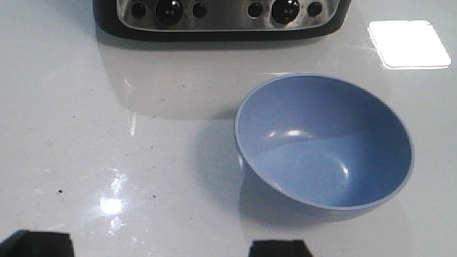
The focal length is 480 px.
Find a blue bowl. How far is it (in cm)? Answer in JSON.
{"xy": [321, 140], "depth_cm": 42.8}
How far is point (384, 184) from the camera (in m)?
0.361
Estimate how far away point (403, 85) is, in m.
0.483
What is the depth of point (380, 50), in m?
0.515
